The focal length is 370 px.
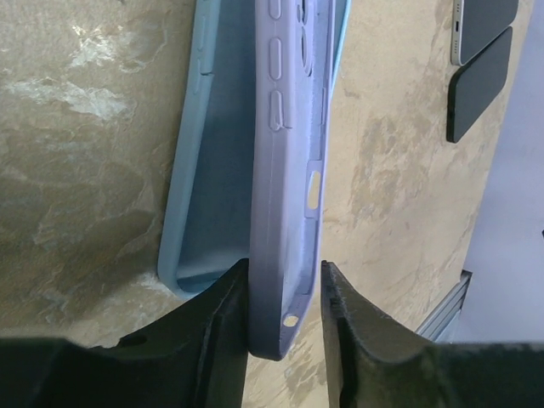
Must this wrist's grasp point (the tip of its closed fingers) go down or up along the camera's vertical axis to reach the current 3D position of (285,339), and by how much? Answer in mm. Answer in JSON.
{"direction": "down", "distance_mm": 20}

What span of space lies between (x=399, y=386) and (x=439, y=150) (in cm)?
34.3

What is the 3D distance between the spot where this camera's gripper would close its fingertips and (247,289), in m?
0.03

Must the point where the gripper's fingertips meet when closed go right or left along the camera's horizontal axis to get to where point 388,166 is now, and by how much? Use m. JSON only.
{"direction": "right", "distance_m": 0.083}

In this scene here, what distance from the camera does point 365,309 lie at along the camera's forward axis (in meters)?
0.09

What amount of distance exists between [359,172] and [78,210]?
17.3 cm

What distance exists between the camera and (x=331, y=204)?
0.23m

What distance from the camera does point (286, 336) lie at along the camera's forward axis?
0.408 ft

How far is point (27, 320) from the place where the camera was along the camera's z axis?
0.12 meters

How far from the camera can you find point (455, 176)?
1.330ft

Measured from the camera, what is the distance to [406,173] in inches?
11.92

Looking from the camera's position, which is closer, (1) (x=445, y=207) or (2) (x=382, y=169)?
(2) (x=382, y=169)

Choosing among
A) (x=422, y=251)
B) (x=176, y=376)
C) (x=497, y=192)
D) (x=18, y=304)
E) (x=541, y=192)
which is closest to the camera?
(x=176, y=376)

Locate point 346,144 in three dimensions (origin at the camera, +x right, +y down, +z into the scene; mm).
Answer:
(47, -37, 225)

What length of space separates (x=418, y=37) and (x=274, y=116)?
20.1 cm

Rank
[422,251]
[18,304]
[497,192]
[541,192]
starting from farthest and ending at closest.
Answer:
[497,192], [541,192], [422,251], [18,304]

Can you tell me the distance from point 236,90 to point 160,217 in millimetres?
57

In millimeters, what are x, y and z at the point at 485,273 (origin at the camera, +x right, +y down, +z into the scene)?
(369, 120, 595)

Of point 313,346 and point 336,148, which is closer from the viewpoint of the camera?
point 336,148

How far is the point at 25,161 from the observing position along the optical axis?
110 mm

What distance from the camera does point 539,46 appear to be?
0.47 metres

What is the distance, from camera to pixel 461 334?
65.2 cm

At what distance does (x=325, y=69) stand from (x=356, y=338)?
0.429 feet

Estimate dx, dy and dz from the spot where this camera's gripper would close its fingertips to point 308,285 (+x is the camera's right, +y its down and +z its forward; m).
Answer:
(0.009, 0.008, 0.001)

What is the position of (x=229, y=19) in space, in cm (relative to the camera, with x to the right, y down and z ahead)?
(-1.5, -6.6, 13.3)

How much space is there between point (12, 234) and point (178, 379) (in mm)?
78

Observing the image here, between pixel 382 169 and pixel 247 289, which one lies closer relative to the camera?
pixel 247 289
